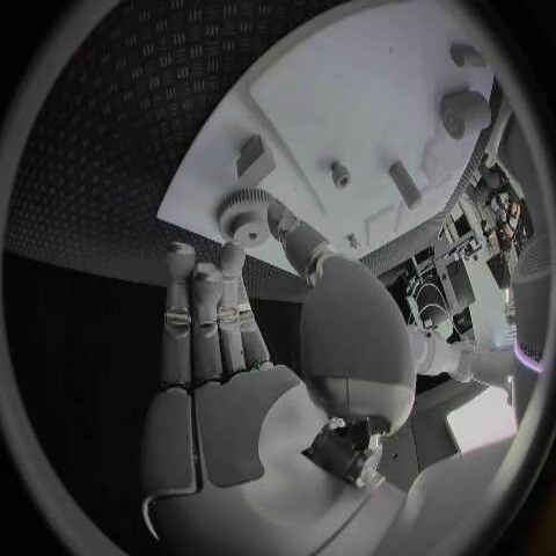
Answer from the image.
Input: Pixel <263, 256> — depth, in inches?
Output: about 9.1 inches
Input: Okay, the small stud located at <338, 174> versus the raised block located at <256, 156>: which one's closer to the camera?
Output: the raised block
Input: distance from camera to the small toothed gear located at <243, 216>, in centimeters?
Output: about 12.7 centimeters
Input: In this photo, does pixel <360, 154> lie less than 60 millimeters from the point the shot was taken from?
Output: no
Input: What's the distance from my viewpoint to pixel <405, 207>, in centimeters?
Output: about 19.3 centimeters
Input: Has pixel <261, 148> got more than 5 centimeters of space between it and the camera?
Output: yes
